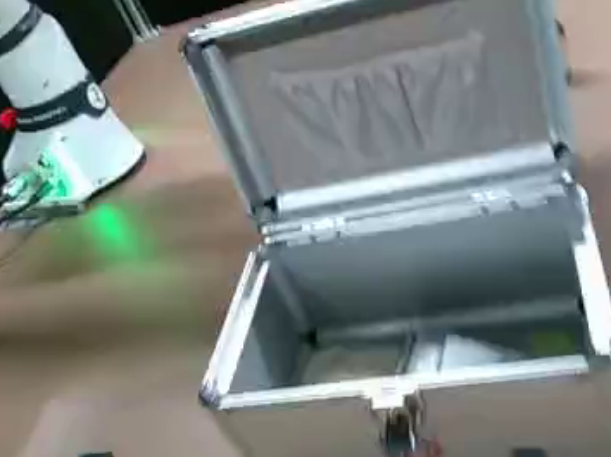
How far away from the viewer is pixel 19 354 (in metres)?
0.745

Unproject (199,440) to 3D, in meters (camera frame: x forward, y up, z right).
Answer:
(0.553, -0.173, -0.085)

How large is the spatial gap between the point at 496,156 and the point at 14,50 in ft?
2.166

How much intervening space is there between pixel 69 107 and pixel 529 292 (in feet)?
2.226

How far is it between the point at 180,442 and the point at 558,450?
31.0 centimetres

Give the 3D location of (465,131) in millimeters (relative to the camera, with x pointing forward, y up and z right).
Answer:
(483, 71, 117)

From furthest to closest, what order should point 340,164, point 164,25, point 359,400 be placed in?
point 164,25, point 340,164, point 359,400

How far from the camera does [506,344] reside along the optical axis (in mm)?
505

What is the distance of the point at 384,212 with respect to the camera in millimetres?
504

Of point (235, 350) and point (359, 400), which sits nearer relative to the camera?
point (359, 400)

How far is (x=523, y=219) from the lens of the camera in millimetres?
472

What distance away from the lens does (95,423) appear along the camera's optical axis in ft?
2.020

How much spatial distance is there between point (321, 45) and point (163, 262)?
0.396 metres

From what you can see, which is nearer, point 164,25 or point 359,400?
point 359,400

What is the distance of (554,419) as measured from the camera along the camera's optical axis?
369 millimetres

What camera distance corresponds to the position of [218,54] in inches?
19.32

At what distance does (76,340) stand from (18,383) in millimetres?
69

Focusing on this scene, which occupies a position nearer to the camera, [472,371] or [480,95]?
[472,371]

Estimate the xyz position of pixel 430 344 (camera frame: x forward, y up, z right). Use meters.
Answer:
(0.531, -0.093, 0.101)

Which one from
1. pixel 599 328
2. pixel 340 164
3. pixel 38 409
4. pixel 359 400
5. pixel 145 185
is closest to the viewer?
pixel 599 328

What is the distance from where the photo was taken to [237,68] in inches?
19.47

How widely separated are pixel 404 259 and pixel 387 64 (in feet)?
0.489

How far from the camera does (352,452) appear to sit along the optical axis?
16.48 inches
